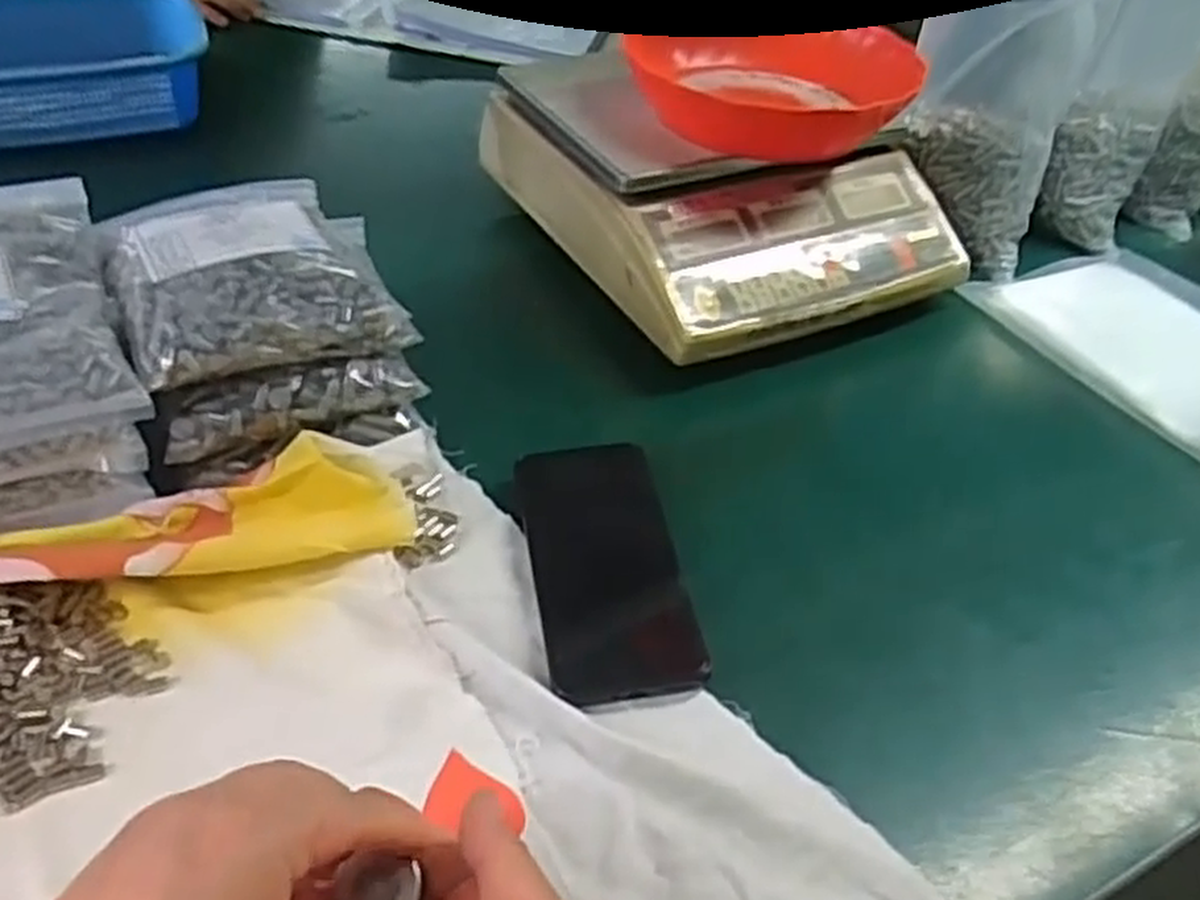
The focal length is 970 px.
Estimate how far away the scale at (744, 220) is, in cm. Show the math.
Edge pixels: (480, 135), (967, 280)
Real size across the line of sight ≈ 38.8 cm
Apparent size = sqrt((967 - 480)^2 + (280 - 135)^2) = 508 px
Depth = focal length * real size / apparent size = 970 * 38.8 / 508 = 74.1 cm
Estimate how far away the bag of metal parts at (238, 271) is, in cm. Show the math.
Edge pixels: (115, 309), (375, 265)
Real size across the line of sight ≈ 15.3 cm
Apparent size = sqrt((375 - 115)^2 + (309 - 265)^2) = 264 px
Depth = focal length * real size / apparent size = 970 * 15.3 / 264 = 56.2 cm
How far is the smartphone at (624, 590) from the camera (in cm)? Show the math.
Edge pixels: (587, 446), (636, 699)
Real size across the line of sight ≈ 13.3 cm
Apparent size = sqrt((636 - 587)^2 + (699 - 446)^2) = 258 px
Depth = focal length * real size / apparent size = 970 * 13.3 / 258 = 50.0 cm
